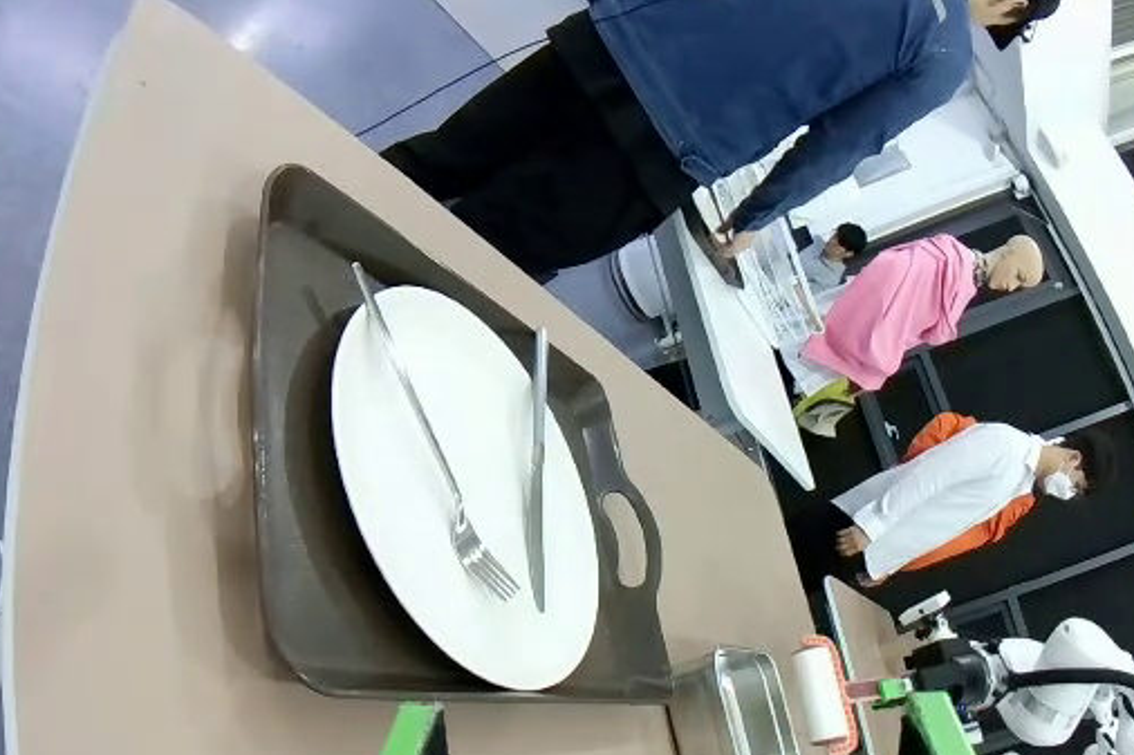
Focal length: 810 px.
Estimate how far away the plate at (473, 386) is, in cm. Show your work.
Real span ≈ 24.8 cm
Opposite edges: (380, 292), (548, 685)
Apparent span = √((548 - 380)² + (685 - 292)²) = 427 px
Distance from the camera = focal length · real span / apparent span = 810 · 24.8 / 427 = 47.0 cm
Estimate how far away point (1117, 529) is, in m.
4.07
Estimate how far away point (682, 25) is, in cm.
105.8
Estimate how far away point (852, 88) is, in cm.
112.2
